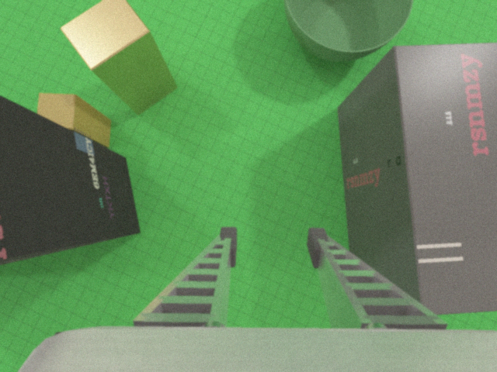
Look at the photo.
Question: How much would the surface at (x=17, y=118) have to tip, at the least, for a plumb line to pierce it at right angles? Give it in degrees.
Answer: 90

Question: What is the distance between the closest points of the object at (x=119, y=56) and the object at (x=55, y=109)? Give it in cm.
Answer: 2.0

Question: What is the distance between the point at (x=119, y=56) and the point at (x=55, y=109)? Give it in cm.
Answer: 5.9

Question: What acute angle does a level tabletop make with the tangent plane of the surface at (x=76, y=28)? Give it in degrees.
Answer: 0

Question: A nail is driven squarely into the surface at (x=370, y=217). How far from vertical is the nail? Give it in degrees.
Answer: 90

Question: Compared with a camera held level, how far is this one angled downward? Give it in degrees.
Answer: 84

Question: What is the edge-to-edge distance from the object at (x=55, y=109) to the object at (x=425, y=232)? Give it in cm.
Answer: 19.4

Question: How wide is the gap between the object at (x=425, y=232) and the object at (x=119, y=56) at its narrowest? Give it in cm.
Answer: 13.9

